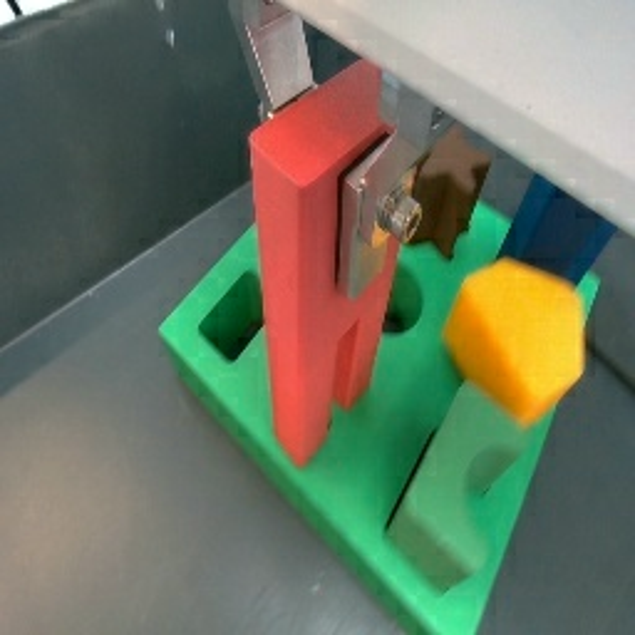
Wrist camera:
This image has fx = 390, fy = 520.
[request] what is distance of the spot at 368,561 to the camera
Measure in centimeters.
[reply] The spot at 368,561 sits about 20.5 cm away.
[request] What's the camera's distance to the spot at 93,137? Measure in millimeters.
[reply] Estimated at 298 mm.
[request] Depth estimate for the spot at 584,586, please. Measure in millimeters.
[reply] Depth: 245 mm.
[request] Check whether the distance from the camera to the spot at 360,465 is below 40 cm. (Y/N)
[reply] Y
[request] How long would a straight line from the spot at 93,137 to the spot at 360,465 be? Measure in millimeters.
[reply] Roughly 271 mm in a straight line.
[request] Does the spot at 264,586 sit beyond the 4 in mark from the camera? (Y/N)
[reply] Y
